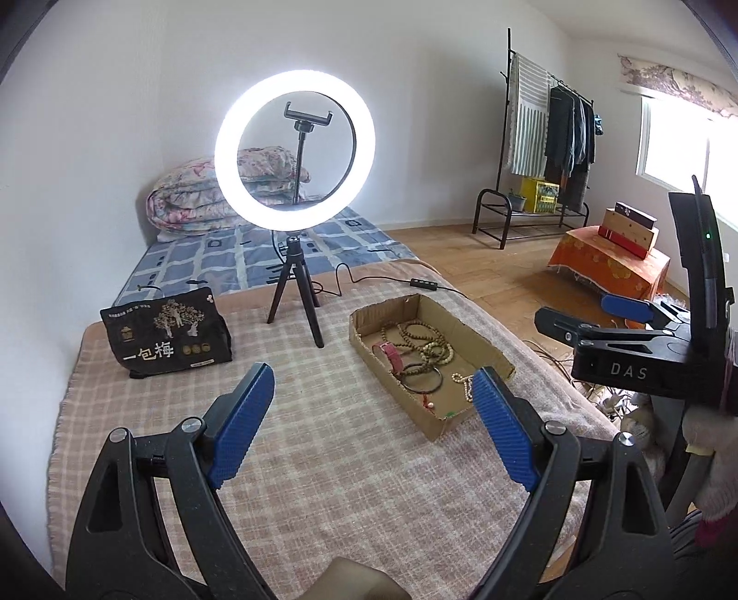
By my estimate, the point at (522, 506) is 24.6 cm from the camera.
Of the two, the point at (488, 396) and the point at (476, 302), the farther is the point at (476, 302).
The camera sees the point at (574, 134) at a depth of 154.8 cm.
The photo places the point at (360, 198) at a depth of 184.6 cm.
